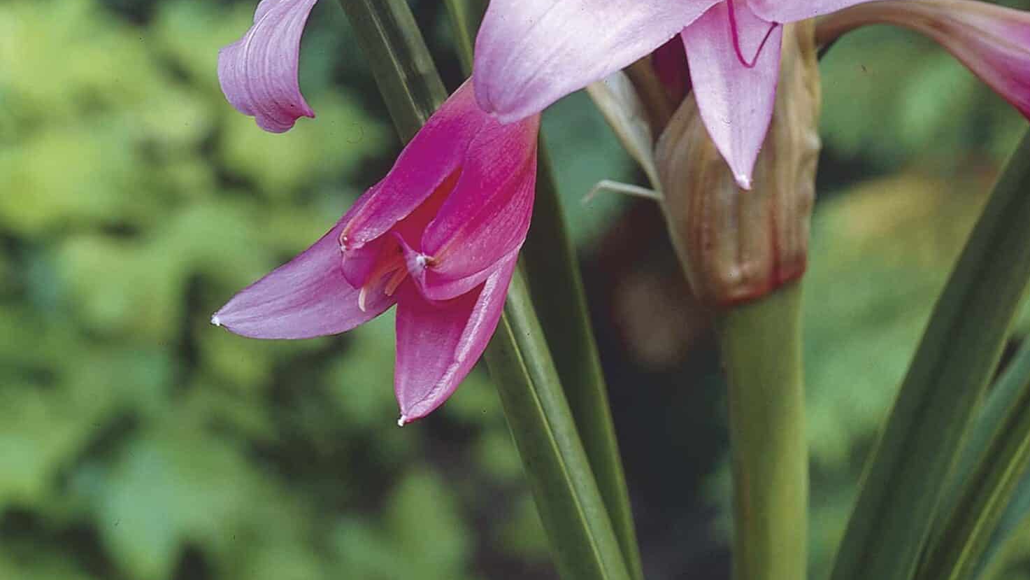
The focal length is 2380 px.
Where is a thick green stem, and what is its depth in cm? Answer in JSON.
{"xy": [761, 546], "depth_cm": 43.1}
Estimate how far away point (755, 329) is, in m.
0.41
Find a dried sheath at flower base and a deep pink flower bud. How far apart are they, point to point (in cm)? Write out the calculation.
Dried sheath at flower base: at (734, 215), depth ≈ 39.8 cm
Deep pink flower bud: at (414, 252), depth ≈ 35.9 cm
Gap across the image ≈ 4.9 cm
Depth gap = 39.8 - 35.9 = 3.9 cm
Distance = √(gap across the image² + depth gap²) = √(4.9² + 3.9²) = 6.3 cm
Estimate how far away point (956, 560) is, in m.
0.43
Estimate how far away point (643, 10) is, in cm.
34.9
